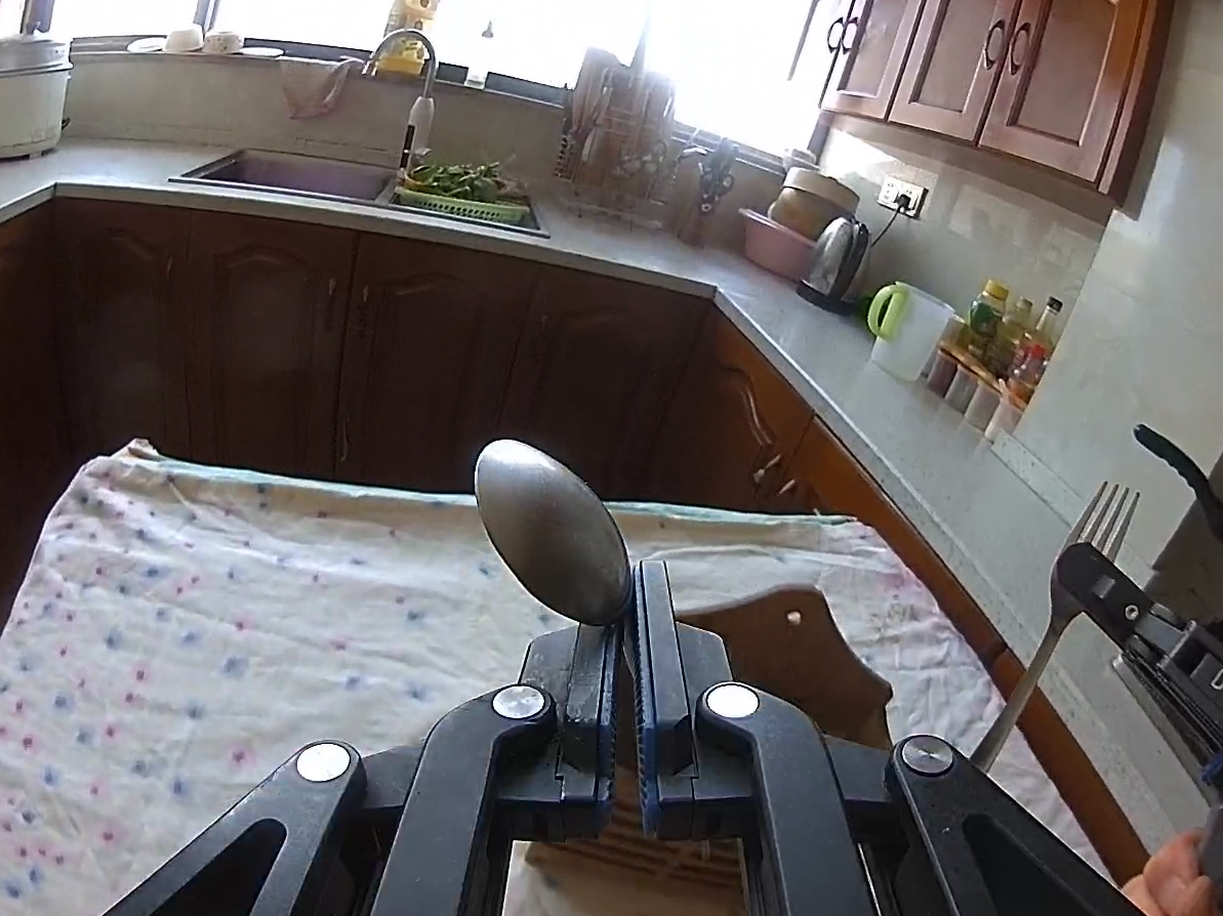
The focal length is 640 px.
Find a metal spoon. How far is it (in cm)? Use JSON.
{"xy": [555, 534], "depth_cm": 10.5}
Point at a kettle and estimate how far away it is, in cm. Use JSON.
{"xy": [840, 252], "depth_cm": 134.5}
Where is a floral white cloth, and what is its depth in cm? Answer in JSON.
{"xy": [201, 622], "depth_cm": 32.6}
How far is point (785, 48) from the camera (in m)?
1.58
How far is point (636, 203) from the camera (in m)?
1.52
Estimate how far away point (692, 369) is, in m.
1.31
